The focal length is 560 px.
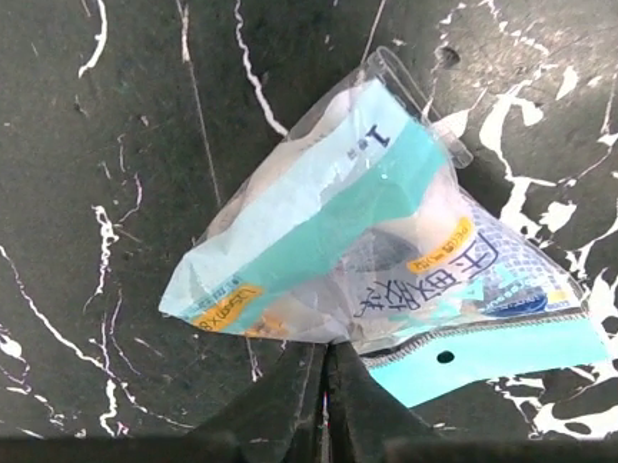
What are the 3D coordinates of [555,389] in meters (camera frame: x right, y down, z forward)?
(0.071, 0.046, 0.156)

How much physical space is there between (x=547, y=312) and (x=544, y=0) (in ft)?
0.201

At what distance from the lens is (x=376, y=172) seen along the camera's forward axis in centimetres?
9.3

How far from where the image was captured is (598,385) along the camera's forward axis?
0.508 feet

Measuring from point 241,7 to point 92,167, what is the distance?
0.158 feet

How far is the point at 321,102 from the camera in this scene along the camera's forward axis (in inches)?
4.33

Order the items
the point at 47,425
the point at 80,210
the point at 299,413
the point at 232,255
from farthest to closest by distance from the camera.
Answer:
1. the point at 47,425
2. the point at 80,210
3. the point at 232,255
4. the point at 299,413

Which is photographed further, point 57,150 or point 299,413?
point 57,150

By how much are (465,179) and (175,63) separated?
63mm

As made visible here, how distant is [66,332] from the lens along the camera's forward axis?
15.3 centimetres

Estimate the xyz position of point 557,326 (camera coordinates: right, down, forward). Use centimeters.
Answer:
(5.5, 2.1, 12.1)

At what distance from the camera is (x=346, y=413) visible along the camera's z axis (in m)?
0.085

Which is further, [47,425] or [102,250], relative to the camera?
[47,425]

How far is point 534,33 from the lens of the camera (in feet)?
0.335

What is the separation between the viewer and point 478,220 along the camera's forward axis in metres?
0.108

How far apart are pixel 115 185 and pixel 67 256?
26 millimetres

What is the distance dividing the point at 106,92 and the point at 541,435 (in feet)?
0.508

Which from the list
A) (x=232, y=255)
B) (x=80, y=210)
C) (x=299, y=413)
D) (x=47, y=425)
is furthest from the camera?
(x=47, y=425)

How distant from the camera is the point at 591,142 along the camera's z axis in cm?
11.3

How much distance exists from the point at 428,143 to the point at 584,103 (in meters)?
0.037

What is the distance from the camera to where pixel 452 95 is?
0.359ft

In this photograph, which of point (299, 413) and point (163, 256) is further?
point (163, 256)

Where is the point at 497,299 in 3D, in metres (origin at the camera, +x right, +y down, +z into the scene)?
(0.039, 0.014, 0.113)
